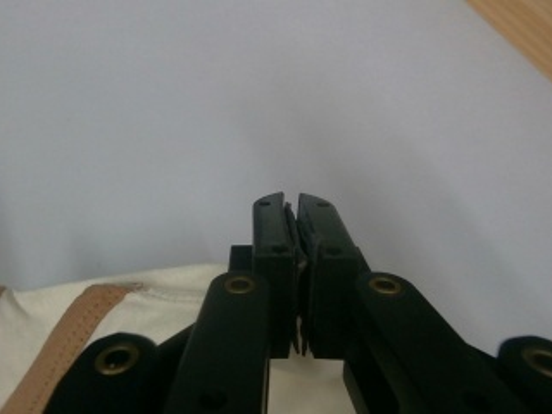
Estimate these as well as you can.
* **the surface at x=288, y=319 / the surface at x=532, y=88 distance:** 220 millimeters
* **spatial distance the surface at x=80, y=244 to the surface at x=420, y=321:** 151 millimeters
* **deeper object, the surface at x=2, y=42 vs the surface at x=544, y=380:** the surface at x=2, y=42
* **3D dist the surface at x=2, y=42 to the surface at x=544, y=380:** 285 millimeters
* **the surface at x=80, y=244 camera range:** 165 millimeters
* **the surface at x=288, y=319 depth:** 81 millimeters
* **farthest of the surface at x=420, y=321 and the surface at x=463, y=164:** the surface at x=463, y=164
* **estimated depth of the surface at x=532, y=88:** 221 millimeters
